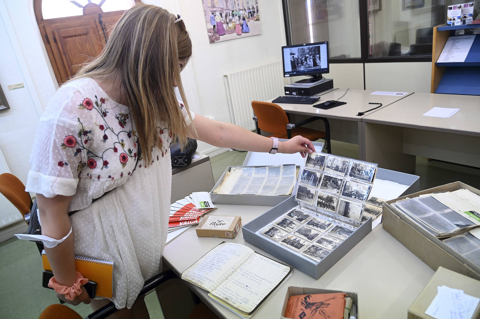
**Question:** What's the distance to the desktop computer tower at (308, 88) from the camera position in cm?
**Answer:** Estimated at 314.3 cm.

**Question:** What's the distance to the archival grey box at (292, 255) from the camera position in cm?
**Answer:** Estimated at 112.9 cm.

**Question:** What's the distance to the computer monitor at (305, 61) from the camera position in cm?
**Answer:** Estimated at 328.1 cm.

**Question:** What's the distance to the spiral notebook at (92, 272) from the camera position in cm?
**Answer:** Estimated at 113.3 cm.

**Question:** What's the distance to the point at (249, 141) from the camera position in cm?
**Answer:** Estimated at 148.7 cm.

